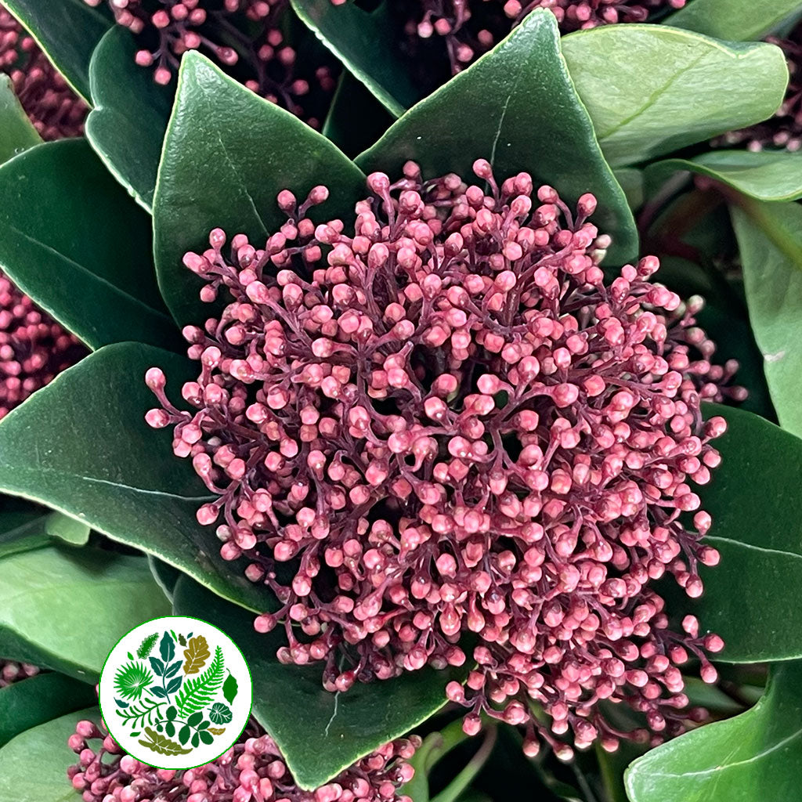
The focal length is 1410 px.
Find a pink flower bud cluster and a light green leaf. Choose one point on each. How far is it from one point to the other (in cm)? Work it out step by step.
Pink flower bud cluster: pixel (459, 448), depth ≈ 19.5 cm
Light green leaf: pixel (670, 87), depth ≈ 21.2 cm
Difference in the image plane ≈ 6.3 cm
Depth difference = 21.2 - 19.5 = 1.7 cm
Distance = sqrt(difference in the image plane^2 + depth difference^2) = sqrt(6.3^2 + 1.7^2) = 6.5 cm
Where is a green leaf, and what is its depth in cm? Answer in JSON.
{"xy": [305, 692], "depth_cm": 21.3}
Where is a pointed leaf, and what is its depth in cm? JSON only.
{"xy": [512, 128], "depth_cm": 21.4}
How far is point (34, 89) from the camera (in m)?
0.270
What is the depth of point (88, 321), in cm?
21.9
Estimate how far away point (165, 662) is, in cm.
21.5
